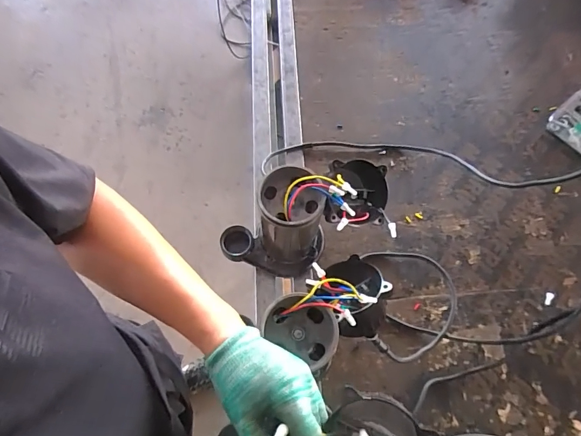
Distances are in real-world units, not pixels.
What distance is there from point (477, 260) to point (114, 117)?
1642mm

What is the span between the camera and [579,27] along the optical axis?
0.90m

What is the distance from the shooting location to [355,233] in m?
0.69

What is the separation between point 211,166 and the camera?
5.229 feet

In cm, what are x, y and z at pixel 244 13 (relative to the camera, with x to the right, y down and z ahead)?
(-23.0, -102.4, 190.2)

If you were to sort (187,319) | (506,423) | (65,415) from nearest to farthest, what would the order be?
1. (65,415)
2. (187,319)
3. (506,423)

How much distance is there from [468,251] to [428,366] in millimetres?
214

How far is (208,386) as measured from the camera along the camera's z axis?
1.22m

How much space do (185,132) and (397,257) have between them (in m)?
1.31

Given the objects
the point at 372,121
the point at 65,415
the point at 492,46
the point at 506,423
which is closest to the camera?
the point at 65,415

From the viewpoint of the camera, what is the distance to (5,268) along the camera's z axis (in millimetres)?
243

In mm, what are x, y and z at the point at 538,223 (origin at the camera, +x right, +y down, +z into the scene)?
(452, 11, 705)

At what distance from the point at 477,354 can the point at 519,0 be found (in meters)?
0.85

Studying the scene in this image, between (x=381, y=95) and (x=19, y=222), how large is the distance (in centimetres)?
71.5

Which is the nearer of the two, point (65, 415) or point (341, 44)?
point (65, 415)

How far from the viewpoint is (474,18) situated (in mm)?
895

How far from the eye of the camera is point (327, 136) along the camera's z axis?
2.475ft

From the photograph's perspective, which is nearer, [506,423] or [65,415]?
[65,415]

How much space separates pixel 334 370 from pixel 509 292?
331mm

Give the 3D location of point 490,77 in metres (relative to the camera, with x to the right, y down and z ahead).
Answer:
(0.429, -0.301, 0.831)

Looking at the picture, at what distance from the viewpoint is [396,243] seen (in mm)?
682

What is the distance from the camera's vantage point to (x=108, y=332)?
1.011 ft

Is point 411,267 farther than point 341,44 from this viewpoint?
No
